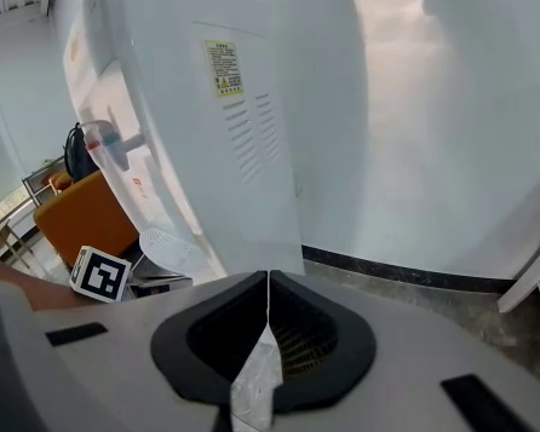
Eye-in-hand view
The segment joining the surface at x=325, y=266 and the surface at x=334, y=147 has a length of 46.4 cm.
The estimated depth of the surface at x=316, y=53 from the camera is 27.8 cm.
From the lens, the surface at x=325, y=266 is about 68.8 cm away.
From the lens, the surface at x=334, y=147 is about 40.1 cm away.
